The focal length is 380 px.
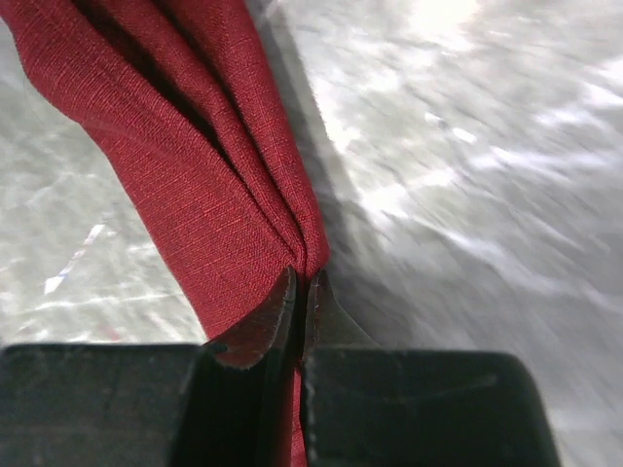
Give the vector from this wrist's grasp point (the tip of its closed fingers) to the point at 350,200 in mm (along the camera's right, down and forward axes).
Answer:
(18, -31, 2)

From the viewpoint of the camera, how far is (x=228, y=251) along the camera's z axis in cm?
15.7

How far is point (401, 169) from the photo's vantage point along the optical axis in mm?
140

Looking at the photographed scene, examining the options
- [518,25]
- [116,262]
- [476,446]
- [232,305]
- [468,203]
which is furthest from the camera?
[116,262]

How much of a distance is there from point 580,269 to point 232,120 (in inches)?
5.21

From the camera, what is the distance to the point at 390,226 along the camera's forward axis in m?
0.149

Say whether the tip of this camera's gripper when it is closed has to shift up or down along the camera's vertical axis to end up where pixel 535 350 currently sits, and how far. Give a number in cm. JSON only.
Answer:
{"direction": "down", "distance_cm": 2.7}

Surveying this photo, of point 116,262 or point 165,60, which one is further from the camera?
point 116,262

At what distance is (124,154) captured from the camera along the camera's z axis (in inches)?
6.30

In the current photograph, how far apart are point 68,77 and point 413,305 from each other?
15.5 cm

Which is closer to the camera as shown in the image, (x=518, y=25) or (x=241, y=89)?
(x=518, y=25)

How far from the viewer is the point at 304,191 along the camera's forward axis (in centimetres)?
14.1

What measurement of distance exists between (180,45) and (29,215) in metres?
0.169

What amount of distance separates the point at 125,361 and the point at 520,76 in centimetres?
12.9

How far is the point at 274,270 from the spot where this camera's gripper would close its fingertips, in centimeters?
1.3

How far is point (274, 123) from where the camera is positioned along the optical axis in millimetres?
137

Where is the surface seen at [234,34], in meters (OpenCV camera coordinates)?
(-0.030, -0.070, 0.136)

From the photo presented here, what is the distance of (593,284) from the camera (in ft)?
0.423

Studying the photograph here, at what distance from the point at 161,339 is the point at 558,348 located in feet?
0.665

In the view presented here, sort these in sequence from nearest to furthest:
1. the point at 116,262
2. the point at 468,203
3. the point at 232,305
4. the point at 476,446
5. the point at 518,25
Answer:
the point at 476,446, the point at 518,25, the point at 468,203, the point at 232,305, the point at 116,262

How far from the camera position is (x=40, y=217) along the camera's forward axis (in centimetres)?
23.0

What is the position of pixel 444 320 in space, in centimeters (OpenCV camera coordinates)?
(5.1, 3.6, 15.4)

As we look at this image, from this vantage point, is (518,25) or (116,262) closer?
(518,25)

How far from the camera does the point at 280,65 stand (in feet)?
0.469

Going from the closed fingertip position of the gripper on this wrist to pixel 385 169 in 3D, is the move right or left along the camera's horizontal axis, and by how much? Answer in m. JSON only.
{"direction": "right", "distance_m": 0.030}

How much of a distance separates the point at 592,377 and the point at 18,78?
0.294 metres

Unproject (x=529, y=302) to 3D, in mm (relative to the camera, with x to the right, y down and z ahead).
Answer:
(77, 26, 139)
